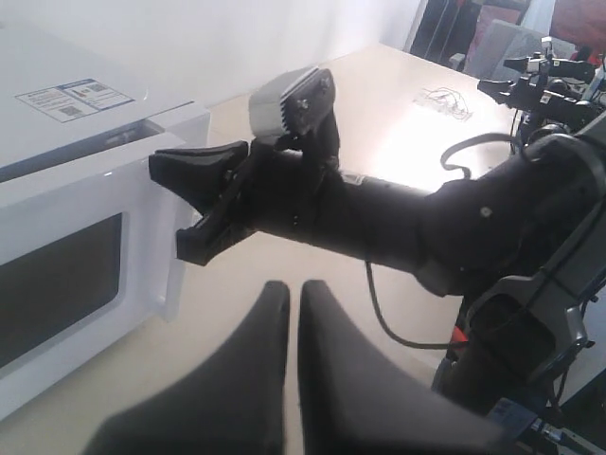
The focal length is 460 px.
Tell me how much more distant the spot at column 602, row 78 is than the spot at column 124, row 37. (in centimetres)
33.9 centimeters.
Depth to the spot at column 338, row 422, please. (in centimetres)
6.3 centimeters from the camera.
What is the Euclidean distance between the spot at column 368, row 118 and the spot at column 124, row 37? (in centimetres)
My estimate is 68.3 centimeters.
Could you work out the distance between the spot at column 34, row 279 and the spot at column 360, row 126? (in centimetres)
Somewhere around 96.1 centimeters.
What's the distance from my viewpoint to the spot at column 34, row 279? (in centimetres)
The camera is 38.8 centimeters from the spot at column 34, row 279.
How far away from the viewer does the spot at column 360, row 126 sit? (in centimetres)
It's 123.1 centimeters away.
